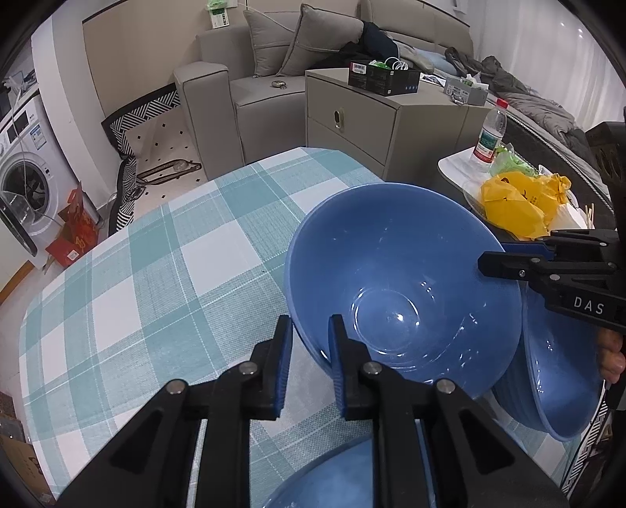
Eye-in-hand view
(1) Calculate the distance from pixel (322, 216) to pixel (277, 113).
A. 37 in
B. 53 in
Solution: A
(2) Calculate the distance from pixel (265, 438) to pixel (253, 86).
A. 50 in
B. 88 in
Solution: A
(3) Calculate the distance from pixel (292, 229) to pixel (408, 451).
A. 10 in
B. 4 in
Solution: A
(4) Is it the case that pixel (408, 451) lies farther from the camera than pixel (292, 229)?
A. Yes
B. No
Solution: B
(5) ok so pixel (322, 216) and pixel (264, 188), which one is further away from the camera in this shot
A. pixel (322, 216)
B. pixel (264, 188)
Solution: B
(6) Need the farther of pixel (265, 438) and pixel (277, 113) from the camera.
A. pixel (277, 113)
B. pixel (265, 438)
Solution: A
